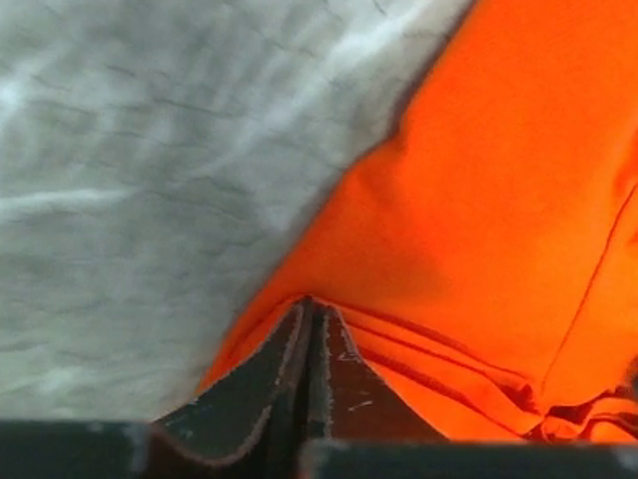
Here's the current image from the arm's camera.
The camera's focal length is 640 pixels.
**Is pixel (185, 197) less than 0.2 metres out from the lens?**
yes

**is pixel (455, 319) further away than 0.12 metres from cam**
yes

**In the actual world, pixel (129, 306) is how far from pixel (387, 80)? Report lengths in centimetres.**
Close to 7.2 centimetres.

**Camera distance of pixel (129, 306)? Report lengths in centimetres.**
13.5 centimetres, roughly.

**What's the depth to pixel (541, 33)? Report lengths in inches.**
Roughly 5.1 inches.

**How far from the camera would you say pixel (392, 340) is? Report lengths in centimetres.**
Roughly 16.5 centimetres from the viewpoint.

